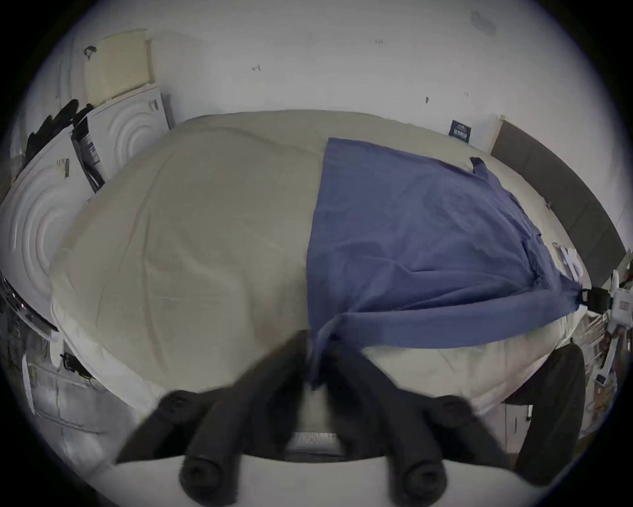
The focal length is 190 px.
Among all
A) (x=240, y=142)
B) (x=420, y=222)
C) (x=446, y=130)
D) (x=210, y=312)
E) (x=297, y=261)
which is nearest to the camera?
(x=210, y=312)

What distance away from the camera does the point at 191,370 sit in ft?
0.40

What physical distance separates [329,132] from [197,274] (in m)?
0.51

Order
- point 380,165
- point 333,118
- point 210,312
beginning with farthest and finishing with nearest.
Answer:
point 333,118 → point 380,165 → point 210,312

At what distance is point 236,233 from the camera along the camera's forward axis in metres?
0.21

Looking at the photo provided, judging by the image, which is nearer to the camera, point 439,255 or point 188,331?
point 188,331

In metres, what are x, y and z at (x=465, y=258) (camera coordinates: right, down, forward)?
(0.192, 0.006, 0.194)

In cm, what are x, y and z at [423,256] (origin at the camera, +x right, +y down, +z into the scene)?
(12.3, 0.3, 19.4)

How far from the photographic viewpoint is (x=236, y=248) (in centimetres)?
20.1

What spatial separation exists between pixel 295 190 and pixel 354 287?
0.17 m

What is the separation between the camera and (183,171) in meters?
0.32

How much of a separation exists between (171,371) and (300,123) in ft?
2.34

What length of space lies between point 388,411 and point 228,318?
15.3cm

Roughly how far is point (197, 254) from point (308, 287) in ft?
0.45

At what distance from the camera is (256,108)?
0.83 m

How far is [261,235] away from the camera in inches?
8.39

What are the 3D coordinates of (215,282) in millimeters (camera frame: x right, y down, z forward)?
(-105, 29, 174)

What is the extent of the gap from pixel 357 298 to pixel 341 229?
8.9 centimetres

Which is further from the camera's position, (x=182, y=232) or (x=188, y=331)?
(x=182, y=232)

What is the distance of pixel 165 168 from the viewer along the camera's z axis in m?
0.34

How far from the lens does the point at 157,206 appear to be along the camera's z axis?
0.25 m

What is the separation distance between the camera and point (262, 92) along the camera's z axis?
765mm

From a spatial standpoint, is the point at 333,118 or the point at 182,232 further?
the point at 333,118
